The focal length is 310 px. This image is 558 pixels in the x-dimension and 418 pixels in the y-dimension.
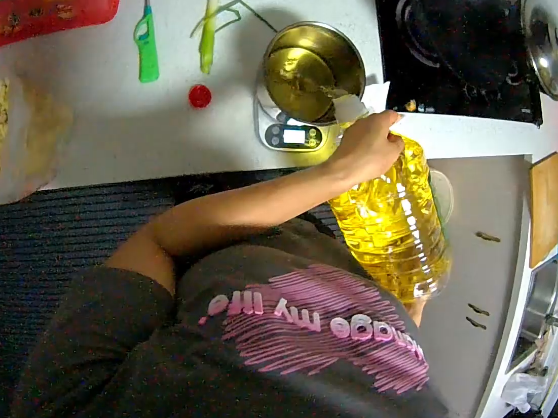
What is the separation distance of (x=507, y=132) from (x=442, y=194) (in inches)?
19.38

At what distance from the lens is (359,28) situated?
0.605 meters

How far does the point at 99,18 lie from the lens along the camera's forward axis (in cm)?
43.9

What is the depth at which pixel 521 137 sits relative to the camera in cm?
79.7

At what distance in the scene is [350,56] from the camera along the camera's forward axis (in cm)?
47.5

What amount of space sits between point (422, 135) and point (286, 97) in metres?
0.364

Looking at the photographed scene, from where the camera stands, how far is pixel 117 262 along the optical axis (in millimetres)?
266

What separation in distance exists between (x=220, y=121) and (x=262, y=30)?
0.203 meters

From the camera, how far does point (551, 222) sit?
35.45 inches

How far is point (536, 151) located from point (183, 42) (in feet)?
3.912

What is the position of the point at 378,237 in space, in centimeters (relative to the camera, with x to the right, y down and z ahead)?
(14.8, 4.4, 45.3)

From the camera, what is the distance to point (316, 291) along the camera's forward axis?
0.261 metres

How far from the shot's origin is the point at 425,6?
1.941 feet

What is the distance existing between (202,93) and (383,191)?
354 millimetres

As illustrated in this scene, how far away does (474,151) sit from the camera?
764mm

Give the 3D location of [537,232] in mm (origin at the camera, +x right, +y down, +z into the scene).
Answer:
(975, 113, 884)

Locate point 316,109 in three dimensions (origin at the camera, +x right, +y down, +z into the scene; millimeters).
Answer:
(70, -190, 575)
